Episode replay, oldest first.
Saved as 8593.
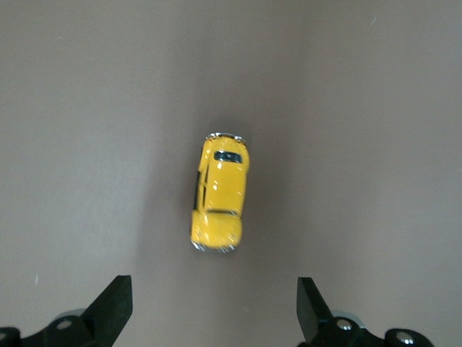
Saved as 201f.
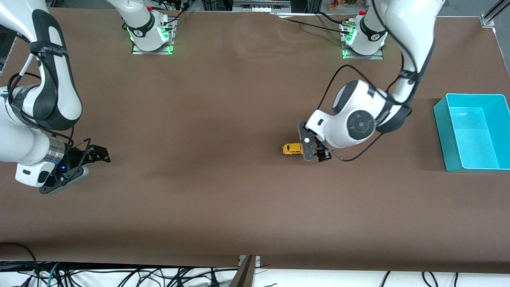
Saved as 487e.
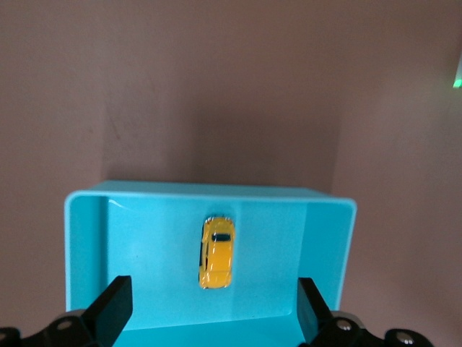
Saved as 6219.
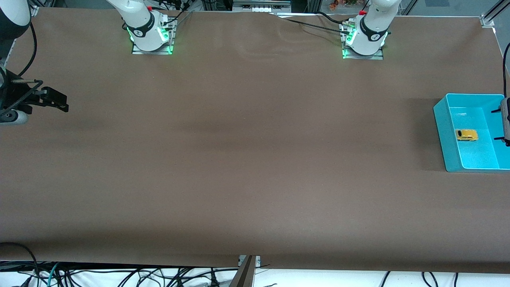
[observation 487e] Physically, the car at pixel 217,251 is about 10.2 cm in length.
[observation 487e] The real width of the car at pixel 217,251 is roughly 4.5 cm.
